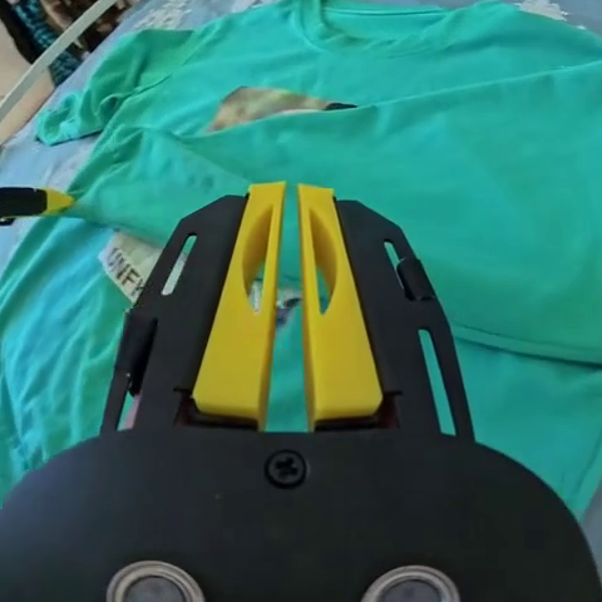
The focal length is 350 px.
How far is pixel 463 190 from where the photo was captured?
0.22 metres

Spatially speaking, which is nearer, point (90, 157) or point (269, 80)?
point (269, 80)

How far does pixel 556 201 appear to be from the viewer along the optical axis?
0.19 m

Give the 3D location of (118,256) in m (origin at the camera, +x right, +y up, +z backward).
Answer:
(-0.193, 0.039, -0.342)

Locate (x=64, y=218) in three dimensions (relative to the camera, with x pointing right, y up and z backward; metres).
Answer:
(-0.324, 0.094, -0.407)

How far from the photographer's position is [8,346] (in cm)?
38.1

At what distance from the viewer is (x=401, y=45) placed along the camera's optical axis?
0.28m

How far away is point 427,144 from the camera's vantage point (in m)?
0.24

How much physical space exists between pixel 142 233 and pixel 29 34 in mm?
2629

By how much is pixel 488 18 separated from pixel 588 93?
12.5 centimetres

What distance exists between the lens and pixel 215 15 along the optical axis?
0.49 metres

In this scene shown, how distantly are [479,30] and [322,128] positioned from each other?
0.604 ft

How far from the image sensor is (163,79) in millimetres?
435

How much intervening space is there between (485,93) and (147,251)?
1.140 ft

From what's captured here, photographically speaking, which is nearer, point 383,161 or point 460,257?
point 460,257

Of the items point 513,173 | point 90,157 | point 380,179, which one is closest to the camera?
point 513,173

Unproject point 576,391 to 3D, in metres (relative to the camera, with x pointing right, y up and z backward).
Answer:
(0.148, -0.060, -0.161)

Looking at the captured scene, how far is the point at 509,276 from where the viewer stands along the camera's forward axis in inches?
7.74

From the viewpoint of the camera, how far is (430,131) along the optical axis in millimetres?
247

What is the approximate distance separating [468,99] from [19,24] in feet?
9.42

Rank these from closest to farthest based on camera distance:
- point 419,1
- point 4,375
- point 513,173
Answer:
point 513,173, point 419,1, point 4,375

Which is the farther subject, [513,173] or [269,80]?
[269,80]

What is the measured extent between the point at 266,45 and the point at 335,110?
0.658 feet
